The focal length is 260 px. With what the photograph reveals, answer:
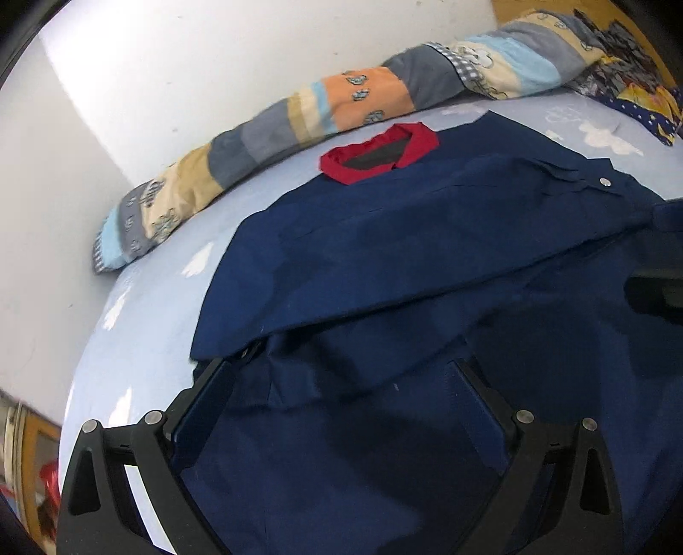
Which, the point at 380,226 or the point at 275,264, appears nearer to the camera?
the point at 380,226

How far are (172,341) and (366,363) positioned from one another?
0.279 m

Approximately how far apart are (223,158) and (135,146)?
0.811 meters

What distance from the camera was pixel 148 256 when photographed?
63.4 cm

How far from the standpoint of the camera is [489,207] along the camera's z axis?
191 millimetres

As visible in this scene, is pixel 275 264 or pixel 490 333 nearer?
pixel 490 333

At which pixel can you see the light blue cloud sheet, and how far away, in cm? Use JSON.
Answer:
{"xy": [141, 341], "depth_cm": 34.7}

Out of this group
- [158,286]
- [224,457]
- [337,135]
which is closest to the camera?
[224,457]

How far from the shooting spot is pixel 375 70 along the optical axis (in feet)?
1.497

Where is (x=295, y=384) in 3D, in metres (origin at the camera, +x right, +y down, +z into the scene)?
(-0.031, 0.067, 0.169)

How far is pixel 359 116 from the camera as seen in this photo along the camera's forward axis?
47.5 cm

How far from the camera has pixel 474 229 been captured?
0.188 metres

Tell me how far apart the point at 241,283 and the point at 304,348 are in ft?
0.389

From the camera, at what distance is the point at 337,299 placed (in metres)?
0.181

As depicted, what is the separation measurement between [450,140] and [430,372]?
0.319m

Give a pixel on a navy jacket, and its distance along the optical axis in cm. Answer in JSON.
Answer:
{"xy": [427, 238], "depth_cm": 19.2}

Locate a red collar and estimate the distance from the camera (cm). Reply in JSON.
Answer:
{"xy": [337, 164], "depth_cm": 36.8}

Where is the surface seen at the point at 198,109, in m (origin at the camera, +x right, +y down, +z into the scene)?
(-0.585, -0.726, 0.789)

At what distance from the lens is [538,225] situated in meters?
0.175

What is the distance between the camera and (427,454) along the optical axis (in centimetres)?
11.9
